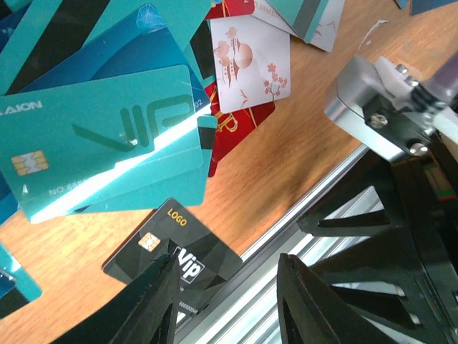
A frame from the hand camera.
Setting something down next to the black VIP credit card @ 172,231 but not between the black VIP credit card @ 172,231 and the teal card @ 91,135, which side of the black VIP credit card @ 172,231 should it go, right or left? right
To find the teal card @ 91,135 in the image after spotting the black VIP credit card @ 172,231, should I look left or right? left
